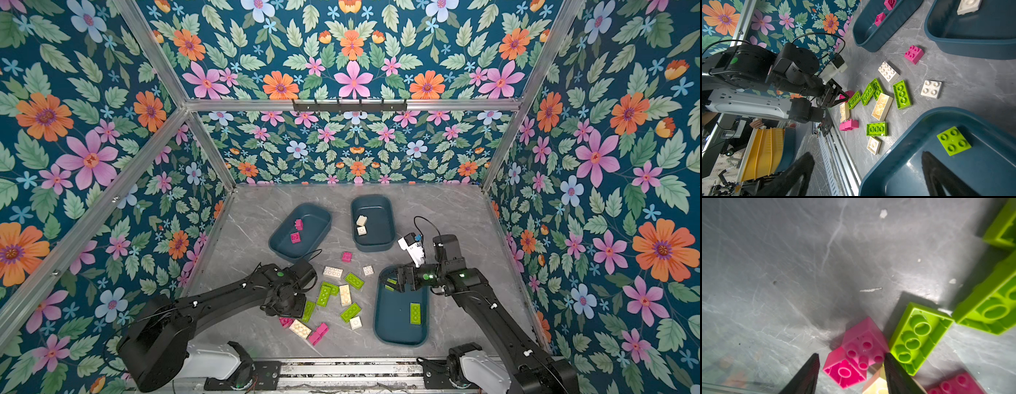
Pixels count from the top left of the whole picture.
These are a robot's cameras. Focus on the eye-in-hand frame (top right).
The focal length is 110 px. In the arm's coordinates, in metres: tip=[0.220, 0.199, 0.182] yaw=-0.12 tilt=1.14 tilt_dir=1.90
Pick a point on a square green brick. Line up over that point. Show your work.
Square green brick: at (953, 141)
Spot straight below the gripper: (927, 156)
Gap right in the picture ≈ 0.049 m
Gap up in the picture ≈ 0.019 m
Picture right, in the arm's axes = (cos(yaw), sin(yaw)) = (cos(-0.12), sin(-0.12)) = (0.993, -0.120)
Picture up, in the arm's axes = (-sin(yaw), cos(yaw)) = (0.120, 0.993)
Move = gap right × picture right + gap up × picture up = 0.049 × (0.993, -0.120) + 0.019 × (0.120, 0.993) = (0.051, 0.013) m
New position = tip + move = (0.220, 0.199) + (0.051, 0.013) = (0.271, 0.212) m
Distance to move = √(0.051² + 0.013²) = 0.053 m
Already lined up (within 0.02 m)? 0.053 ≥ 0.02, so no
